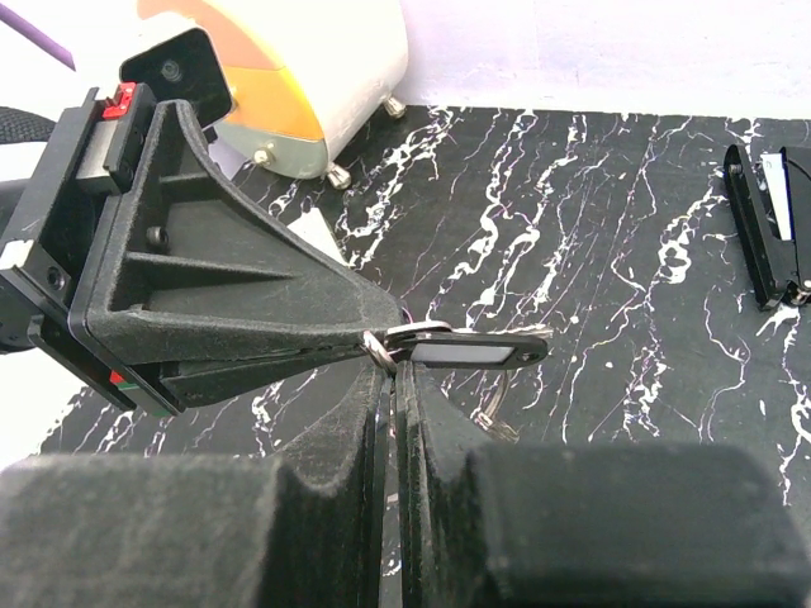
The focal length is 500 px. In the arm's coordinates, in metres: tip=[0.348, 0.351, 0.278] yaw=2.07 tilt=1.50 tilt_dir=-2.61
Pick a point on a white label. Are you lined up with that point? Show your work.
White label: at (489, 348)
Where the gripper would land, going straight down: (379, 364)
Gap right in the picture ~ 0.032 m
Gap up in the picture ~ 0.003 m
Picture right, in the arm's axes = (cos(yaw), sin(yaw)) = (cos(2.07), sin(2.07)) = (-0.479, 0.878)
Picture up, in the arm's axes = (-sin(yaw), cos(yaw)) = (-0.878, -0.479)
Move = gap right * picture right + gap up * picture up = 0.032 * (-0.479, 0.878) + 0.003 * (-0.878, -0.479) = (-0.018, 0.027) m
New position = tip + move = (0.348, 0.351) + (-0.018, 0.027) = (0.330, 0.378) m
Distance to move = sqrt((-0.018)**2 + 0.027**2) = 0.032 m
Lined up (within 0.02 m)? 0.032 >= 0.02, so no
